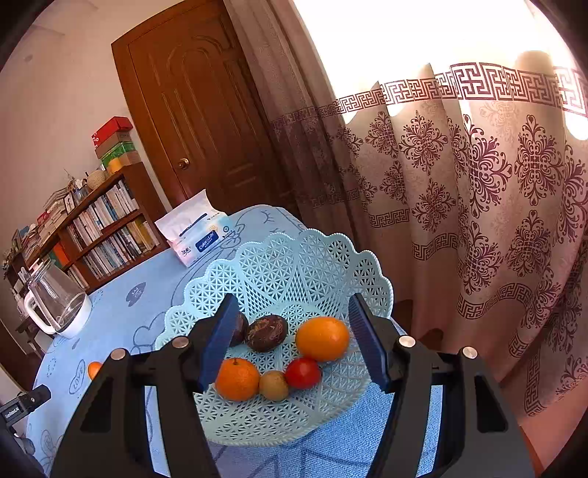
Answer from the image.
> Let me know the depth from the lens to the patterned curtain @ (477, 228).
It's roughly 25.5cm from the lens.
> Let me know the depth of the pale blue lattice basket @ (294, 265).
It's roughly 25.1cm from the lens.
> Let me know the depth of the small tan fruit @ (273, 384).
It's roughly 14.3cm from the lens.
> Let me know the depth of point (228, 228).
It's roughly 43.5cm from the lens.
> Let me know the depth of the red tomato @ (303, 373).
It's roughly 14.4cm from the lens.
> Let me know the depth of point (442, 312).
It's roughly 61.2cm from the lens.
